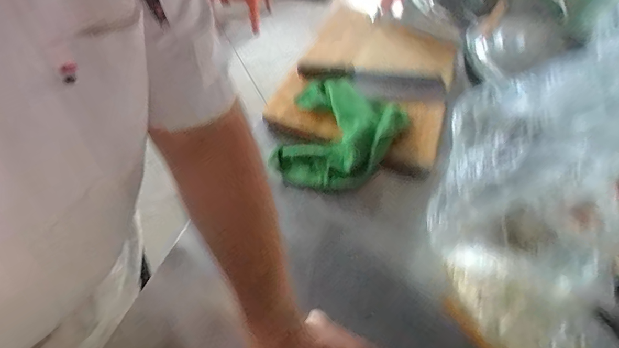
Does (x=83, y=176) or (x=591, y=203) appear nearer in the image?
(x=83, y=176)

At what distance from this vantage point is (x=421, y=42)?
0.967m

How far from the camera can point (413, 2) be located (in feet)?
3.941

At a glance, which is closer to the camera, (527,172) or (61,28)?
(61,28)

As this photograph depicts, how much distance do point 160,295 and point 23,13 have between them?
0.463m

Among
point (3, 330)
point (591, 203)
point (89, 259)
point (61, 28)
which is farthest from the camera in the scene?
point (591, 203)

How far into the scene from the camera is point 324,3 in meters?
2.692

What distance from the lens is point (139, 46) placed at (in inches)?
9.58

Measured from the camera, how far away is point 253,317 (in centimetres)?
38.4

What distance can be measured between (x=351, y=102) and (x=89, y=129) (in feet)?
1.588

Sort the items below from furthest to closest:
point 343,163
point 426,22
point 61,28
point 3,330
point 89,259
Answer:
point 426,22 > point 343,163 > point 89,259 > point 3,330 > point 61,28

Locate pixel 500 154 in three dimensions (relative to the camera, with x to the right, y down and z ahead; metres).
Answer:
(0.266, -0.027, 0.532)

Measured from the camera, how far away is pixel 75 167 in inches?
10.11

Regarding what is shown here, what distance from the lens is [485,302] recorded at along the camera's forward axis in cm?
48.9

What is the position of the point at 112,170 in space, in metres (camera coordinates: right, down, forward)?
(-0.146, -0.003, 0.283)

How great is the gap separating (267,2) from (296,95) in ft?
7.269

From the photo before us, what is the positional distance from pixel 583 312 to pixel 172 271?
0.536 metres

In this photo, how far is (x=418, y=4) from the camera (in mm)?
1180

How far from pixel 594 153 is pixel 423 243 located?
0.239 m

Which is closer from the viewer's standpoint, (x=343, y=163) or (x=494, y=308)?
(x=494, y=308)

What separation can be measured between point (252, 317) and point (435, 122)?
49.5cm

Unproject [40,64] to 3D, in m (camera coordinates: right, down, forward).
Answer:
(-0.147, -0.060, 0.210)

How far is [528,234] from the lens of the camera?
18.70 inches
